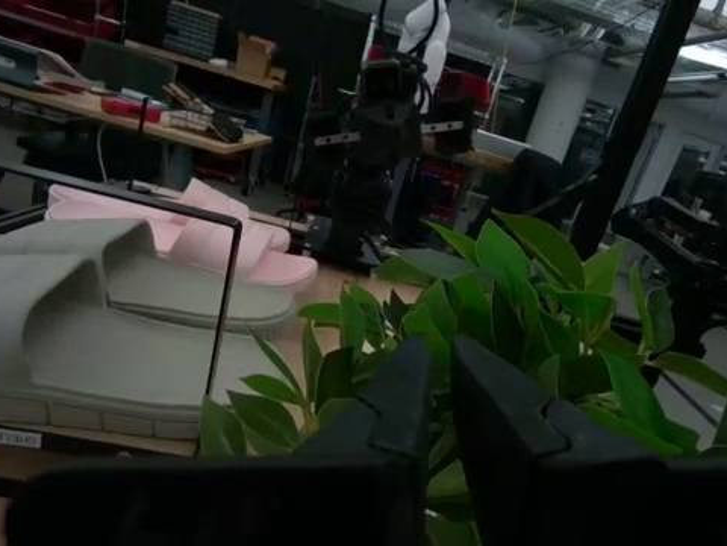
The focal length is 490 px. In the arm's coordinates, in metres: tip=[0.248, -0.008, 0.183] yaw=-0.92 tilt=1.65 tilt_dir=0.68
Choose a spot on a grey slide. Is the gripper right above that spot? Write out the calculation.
Grey slide: pixel (31, 357)
Spot straight below the gripper: below the image
Error right in the image ≈ -0.175 m
Error up in the image ≈ 0.133 m
Image right, in the arm's axes = (cos(yaw), sin(yaw)) = (cos(-0.92), sin(-0.92)) = (0.606, -0.796)
Image up, in the arm's axes = (-sin(yaw), cos(yaw)) = (0.796, 0.606)
Move = error right × image right + error up × image up = -0.175 × (0.606, -0.796) + 0.133 × (0.796, 0.606) = (0.000, 0.220) m
Goal = tip + move = (0.248, -0.008) + (0.000, 0.220) = (0.248, 0.212) m
Distance to move = √(0.000² + 0.220²) = 0.220 m
Lined up (within 0.02 m)? 0.220 ≥ 0.02, so no
